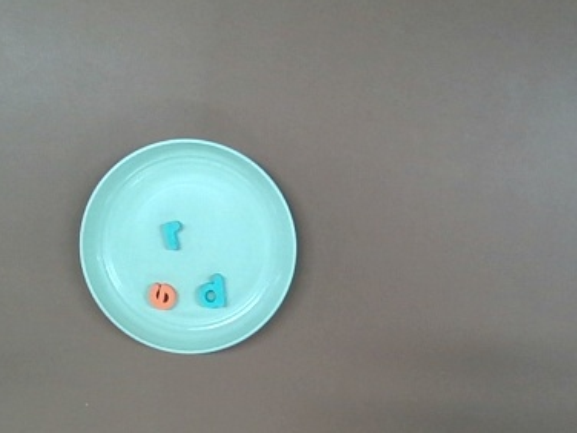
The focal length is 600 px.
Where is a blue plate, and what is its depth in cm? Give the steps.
Location: (184, 217)
Endpoints: (80, 246), (295, 246)
Apparent span = 295 − 80 = 215 px
True span ≈ 19.8 cm
Distance = focal length × true span ÷ apparent span = 600 × 19.8 ÷ 215 = 55.3 cm
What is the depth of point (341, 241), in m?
0.573
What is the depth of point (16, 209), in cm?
56.1
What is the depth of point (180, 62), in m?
0.545
